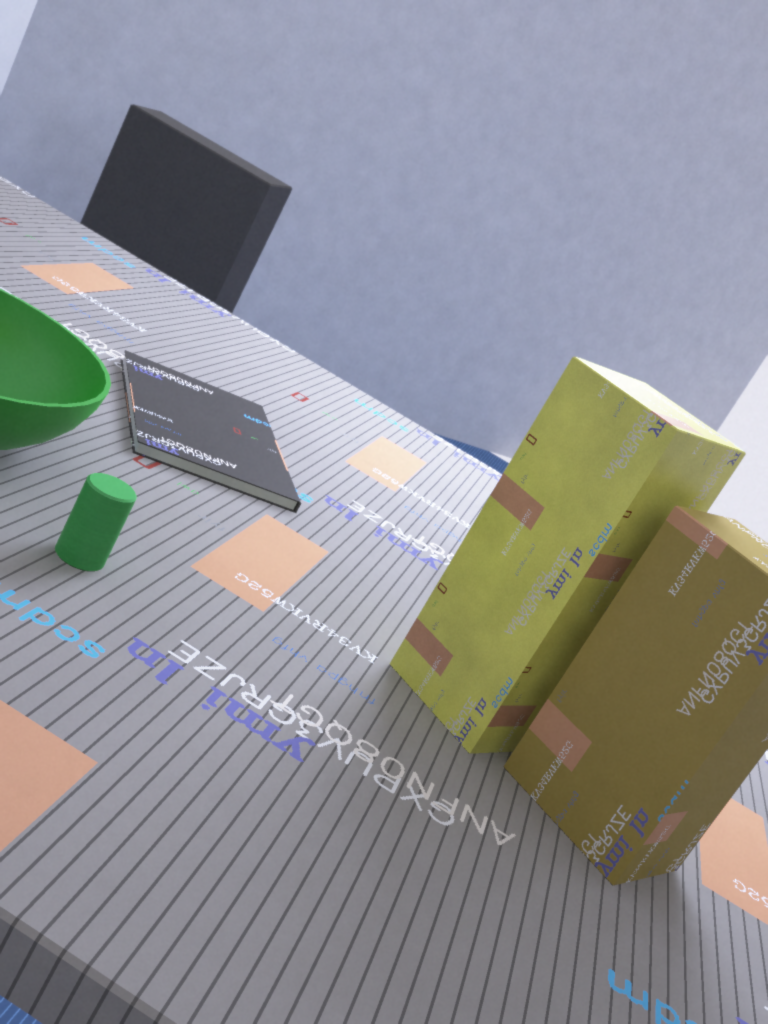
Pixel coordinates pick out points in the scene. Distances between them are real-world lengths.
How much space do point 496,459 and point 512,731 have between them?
15.153ft

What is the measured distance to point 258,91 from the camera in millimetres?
3890

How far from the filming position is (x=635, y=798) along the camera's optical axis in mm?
563

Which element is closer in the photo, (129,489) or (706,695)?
(706,695)

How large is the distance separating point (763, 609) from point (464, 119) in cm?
406.9

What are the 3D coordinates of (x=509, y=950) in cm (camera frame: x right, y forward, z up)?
(5.2, 48.0, -18.3)

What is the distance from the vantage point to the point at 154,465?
0.746 meters

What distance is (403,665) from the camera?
65.2 cm

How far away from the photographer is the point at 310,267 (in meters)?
4.342

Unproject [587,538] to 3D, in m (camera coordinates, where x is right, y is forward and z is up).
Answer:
(0.102, 0.578, -0.013)

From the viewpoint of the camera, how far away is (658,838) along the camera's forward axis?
0.566 metres

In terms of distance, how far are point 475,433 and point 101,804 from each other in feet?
15.740

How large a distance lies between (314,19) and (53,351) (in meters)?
3.495

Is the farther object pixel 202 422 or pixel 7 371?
pixel 202 422

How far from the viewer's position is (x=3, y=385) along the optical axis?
0.702 metres

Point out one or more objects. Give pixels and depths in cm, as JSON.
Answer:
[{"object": "cylinder", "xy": [95, 522], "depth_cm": 56.9}]

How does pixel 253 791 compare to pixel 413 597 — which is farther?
pixel 413 597

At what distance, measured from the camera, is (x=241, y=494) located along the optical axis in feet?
2.546
